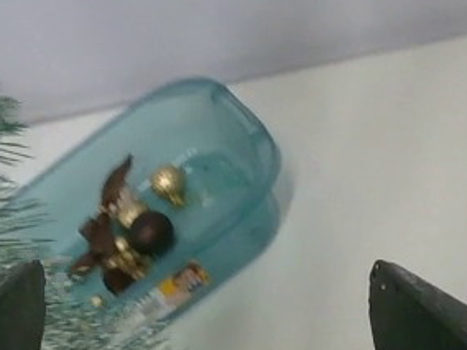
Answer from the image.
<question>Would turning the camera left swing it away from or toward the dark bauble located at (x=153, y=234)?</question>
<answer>toward</answer>
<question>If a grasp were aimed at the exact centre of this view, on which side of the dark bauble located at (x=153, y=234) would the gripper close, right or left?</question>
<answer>right</answer>
